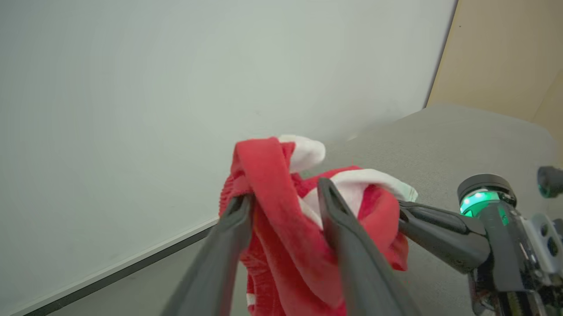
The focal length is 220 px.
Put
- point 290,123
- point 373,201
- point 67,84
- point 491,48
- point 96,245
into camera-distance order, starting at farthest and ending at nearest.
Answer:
point 491,48 → point 290,123 → point 96,245 → point 67,84 → point 373,201

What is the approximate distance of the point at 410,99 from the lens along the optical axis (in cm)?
139.5

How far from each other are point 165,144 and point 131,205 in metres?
0.211

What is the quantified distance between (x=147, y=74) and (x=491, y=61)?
1.650 metres

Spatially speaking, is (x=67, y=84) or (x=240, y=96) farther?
(x=240, y=96)

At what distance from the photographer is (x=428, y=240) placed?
15.9cm

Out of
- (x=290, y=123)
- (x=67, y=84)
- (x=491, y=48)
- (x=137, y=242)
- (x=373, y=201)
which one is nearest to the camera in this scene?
(x=373, y=201)

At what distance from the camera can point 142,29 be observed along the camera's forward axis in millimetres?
477

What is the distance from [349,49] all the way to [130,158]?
34.98 inches

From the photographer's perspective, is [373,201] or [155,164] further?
[155,164]

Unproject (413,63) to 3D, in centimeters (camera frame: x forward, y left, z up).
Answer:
(122.4, -76.5, 60.6)

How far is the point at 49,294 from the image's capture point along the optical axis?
0.573 meters

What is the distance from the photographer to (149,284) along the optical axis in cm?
68.1

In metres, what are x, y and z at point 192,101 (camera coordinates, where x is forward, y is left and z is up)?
(0.608, 0.254, 0.190)

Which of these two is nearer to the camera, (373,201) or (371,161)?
(373,201)

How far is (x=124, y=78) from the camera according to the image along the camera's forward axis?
0.494 meters

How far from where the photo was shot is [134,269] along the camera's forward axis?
0.704 m

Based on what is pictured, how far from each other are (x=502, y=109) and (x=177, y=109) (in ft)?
5.498

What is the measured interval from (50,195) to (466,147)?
1.164 metres

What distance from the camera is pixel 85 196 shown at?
0.541 meters

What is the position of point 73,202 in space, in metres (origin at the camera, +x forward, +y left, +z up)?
(0.529, 0.538, -0.090)

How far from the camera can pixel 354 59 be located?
0.926 meters

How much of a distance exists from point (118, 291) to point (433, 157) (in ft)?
3.458
